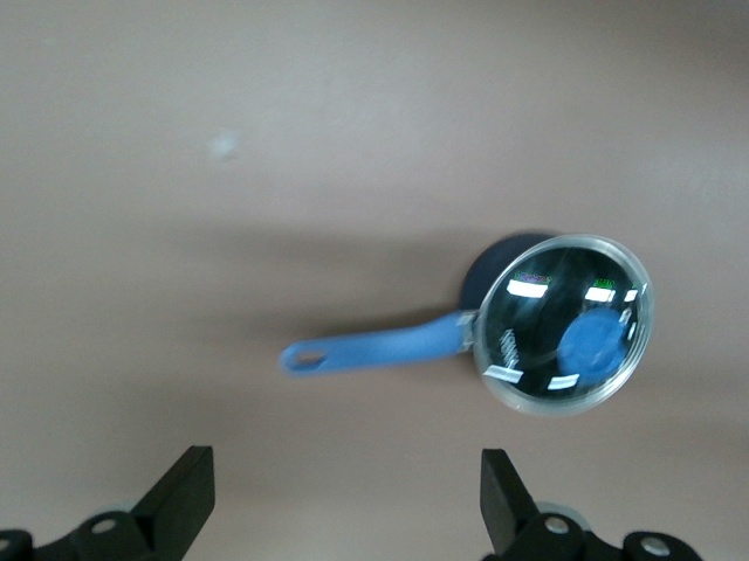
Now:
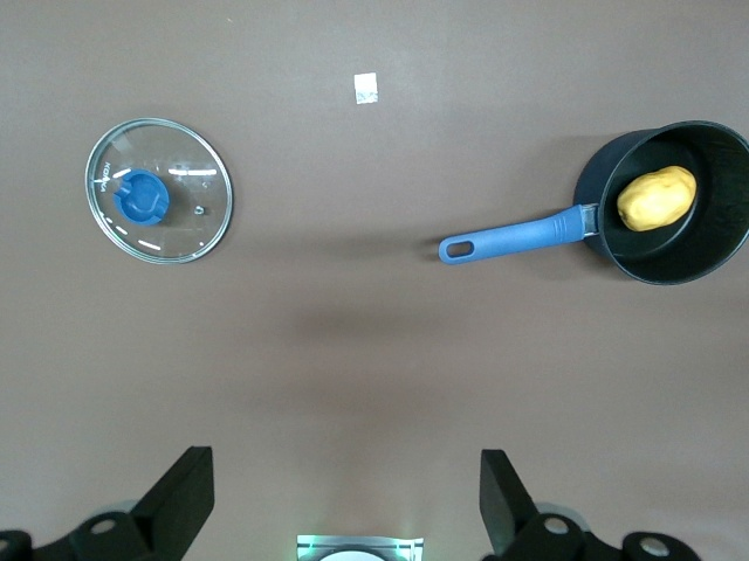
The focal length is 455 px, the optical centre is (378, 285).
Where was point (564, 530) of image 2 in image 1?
on the gripper
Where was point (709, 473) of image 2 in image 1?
out of view
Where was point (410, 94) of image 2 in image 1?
[275, 158]
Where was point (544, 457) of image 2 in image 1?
out of view
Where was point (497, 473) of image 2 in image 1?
on the gripper
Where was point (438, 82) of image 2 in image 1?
[309, 149]
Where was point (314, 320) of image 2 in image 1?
[141, 409]
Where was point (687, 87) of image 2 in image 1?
[585, 191]
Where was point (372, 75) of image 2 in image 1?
[231, 131]
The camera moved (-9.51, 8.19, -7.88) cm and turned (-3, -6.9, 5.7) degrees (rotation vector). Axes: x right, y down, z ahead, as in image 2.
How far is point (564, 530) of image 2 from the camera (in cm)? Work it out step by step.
Same point in image 1: it moves with the camera, so can't triangulate
Depth by eye ≈ 10.2 cm
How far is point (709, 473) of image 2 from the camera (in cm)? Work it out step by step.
Same point in image 1: out of view, so can't triangulate
Depth by eye ≈ 66.0 cm
